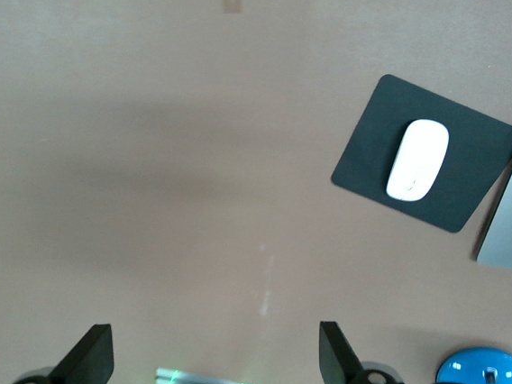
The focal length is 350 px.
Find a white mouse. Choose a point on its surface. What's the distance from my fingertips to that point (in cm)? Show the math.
Where the fingertips would meet: pixel (217, 328), depth ≈ 16.4 cm
White mouse: pixel (420, 156), depth ≈ 45.4 cm
Ahead = object depth - fingertip depth = 45.4 - 16.4 = 29.0 cm
Right of the fingertips ≈ 24.6 cm
Down from the fingertips ≈ -11.5 cm
Total distance = √(ahead² + right² + down²) = √(29.0² + 24.6² + (-11.5)²) = 39.7 cm
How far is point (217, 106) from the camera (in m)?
0.48
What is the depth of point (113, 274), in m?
0.61
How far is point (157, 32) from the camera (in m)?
0.46
